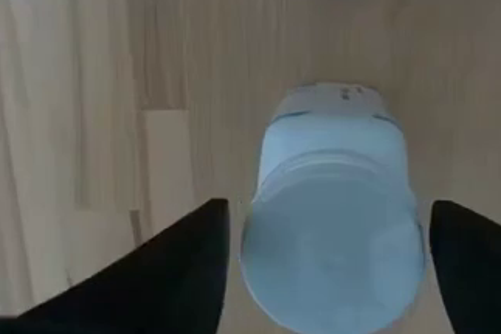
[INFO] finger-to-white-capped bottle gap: 1 cm.
